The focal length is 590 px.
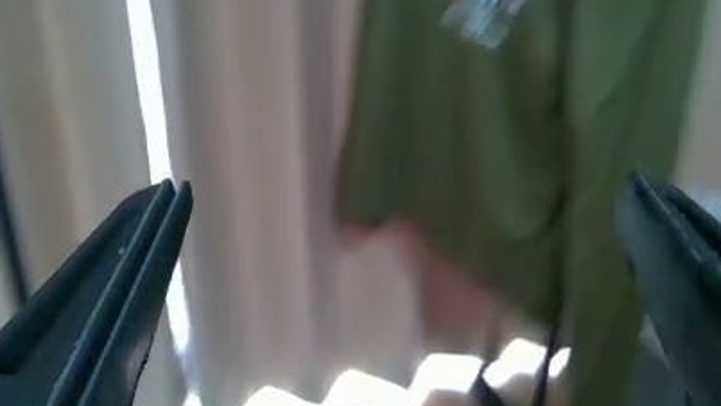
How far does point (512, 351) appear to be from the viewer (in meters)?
1.16

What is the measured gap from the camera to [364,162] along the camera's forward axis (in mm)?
859

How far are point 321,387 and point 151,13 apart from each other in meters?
0.71

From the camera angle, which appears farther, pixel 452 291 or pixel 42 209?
pixel 452 291

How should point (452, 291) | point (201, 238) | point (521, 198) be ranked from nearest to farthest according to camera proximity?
1. point (521, 198)
2. point (201, 238)
3. point (452, 291)

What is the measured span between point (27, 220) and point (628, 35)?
775 mm

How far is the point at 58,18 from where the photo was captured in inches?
28.45

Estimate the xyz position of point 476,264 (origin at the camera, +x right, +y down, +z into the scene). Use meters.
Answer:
(0.156, 0.085, 0.790)

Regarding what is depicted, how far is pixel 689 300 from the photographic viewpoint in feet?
0.41

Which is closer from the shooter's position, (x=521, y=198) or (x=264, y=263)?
(x=521, y=198)

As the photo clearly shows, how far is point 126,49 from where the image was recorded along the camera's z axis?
72.6 centimetres

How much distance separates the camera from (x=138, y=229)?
0.13m

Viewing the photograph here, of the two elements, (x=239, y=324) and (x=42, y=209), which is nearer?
(x=42, y=209)

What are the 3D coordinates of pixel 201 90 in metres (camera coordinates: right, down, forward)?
(-0.218, -0.152, 0.795)

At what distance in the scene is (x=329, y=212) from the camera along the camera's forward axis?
93.6 centimetres

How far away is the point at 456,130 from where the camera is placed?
748 mm

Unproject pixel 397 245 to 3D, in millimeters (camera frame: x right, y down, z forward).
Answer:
(62, 74, 1000)

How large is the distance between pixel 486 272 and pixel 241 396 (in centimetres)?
55.1

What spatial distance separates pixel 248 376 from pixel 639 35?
84.2 cm

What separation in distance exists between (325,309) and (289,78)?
413 millimetres

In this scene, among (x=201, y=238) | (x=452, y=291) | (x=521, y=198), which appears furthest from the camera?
(x=452, y=291)

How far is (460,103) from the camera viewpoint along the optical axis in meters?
0.73

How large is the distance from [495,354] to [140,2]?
0.89m
